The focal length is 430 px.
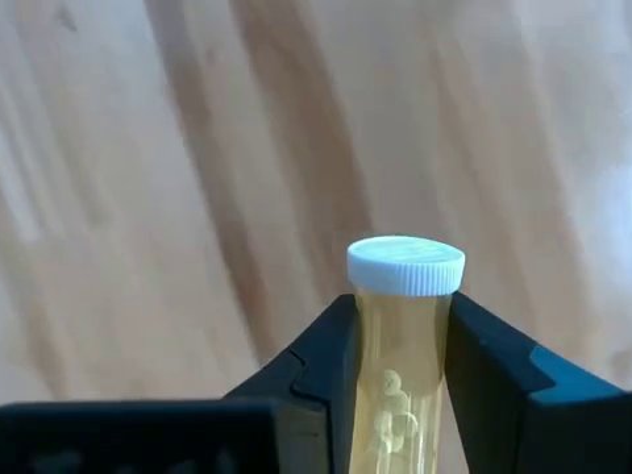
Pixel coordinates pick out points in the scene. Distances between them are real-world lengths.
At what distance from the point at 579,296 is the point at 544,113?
5.04 inches

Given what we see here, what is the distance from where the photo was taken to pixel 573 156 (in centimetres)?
27.6

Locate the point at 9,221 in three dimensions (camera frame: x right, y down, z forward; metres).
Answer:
(-0.147, -0.007, 0.222)

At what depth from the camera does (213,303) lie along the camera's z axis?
238 millimetres

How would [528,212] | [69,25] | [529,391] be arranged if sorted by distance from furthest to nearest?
1. [528,212]
2. [69,25]
3. [529,391]

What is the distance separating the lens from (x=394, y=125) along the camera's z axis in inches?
10.03

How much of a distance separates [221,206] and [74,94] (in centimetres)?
9.0

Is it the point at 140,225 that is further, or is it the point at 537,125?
the point at 537,125

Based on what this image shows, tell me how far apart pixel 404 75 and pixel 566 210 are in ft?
0.469

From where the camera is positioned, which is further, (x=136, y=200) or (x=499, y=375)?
(x=136, y=200)

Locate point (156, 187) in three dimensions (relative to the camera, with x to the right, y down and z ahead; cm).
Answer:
(-8.3, -2.6, 23.3)

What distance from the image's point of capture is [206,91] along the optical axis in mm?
237

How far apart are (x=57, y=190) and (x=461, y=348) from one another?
21.7 cm

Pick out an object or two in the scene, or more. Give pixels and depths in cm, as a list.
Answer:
- yellow bottle [402, 356]: 9.2 cm

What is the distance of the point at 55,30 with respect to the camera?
226mm

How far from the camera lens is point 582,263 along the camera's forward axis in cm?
27.7

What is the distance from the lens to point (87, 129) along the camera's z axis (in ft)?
0.748

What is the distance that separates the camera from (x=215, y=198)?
0.238 m
